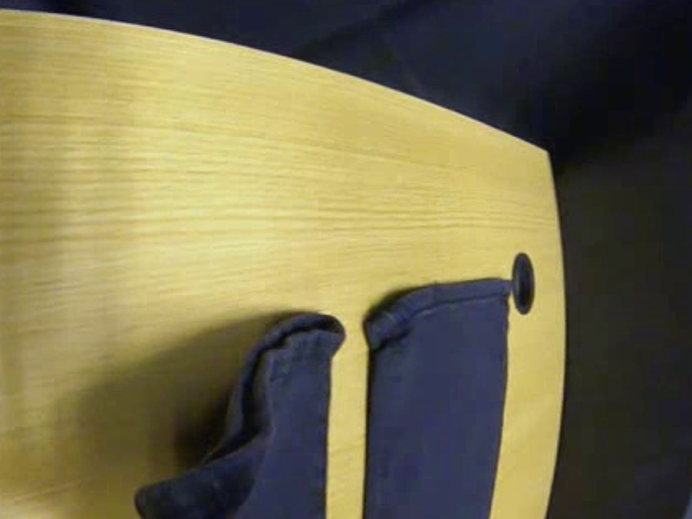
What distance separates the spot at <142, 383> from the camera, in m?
0.174
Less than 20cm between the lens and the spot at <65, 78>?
Yes.
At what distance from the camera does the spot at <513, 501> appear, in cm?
45.8
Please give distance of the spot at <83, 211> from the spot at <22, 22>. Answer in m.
0.085
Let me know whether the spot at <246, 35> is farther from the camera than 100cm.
No.
